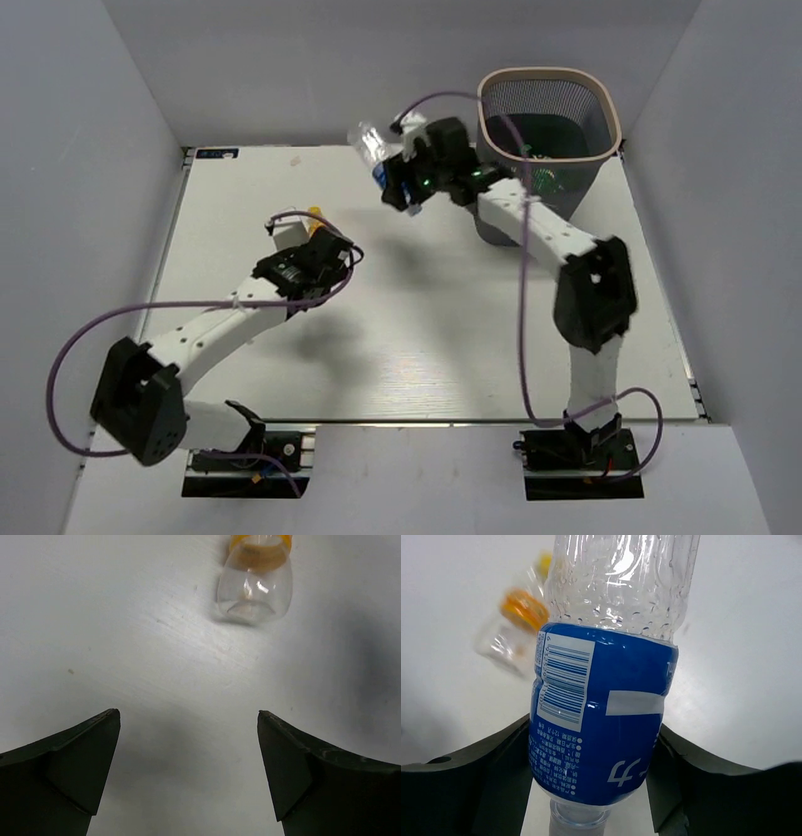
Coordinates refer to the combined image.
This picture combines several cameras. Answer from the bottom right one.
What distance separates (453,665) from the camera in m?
0.357

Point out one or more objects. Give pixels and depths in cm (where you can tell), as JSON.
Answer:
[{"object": "clear blue-labelled bottle", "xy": [617, 617]}, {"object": "barcode", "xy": [567, 676], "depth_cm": 8.6}]

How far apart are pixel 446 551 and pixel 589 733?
441 millimetres

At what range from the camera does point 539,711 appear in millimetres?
95

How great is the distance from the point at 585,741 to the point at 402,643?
0.425m

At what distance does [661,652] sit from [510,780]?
77mm

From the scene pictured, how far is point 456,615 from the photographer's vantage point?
1.197 ft

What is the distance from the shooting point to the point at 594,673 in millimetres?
82

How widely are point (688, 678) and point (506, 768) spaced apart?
0.860 feet

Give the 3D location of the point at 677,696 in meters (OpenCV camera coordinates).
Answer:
(0.096, 0.009, 0.307)

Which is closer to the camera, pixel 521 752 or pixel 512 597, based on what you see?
pixel 521 752

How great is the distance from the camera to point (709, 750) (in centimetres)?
29.5

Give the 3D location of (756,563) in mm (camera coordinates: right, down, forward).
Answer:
(197, -159, 309)

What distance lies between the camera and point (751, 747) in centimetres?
28.8

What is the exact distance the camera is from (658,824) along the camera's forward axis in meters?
0.104

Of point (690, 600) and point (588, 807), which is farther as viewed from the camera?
point (690, 600)

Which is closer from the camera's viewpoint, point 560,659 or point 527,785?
point 560,659

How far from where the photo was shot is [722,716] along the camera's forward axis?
0.972 ft
